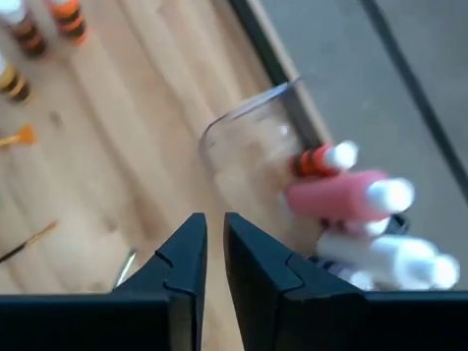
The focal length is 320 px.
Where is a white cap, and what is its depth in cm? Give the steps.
Position in the image: (390, 193)
Edges: (390, 179), (390, 212)
Span in the image = 212 - 179 = 33 px
True span ≈ 2.9 cm
Depth = focal length × true span / span in the image = 320 × 2.9 / 33 = 28.1 cm
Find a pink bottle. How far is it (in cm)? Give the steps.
Position in the image: (360, 196)
Edges: (347, 173), (353, 220)
Span in the image = √((353 - 347)² + (220 - 173)²) = 47 px
True span ≈ 4.6 cm
Depth = focal length × true span / span in the image = 320 × 4.6 / 47 = 31.3 cm
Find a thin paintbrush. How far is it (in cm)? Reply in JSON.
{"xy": [6, 257], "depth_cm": 36.6}
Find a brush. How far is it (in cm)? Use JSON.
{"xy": [26, 137], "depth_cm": 38.3}
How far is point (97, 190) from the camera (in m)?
0.392
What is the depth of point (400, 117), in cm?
145.7
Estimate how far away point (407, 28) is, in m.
1.512
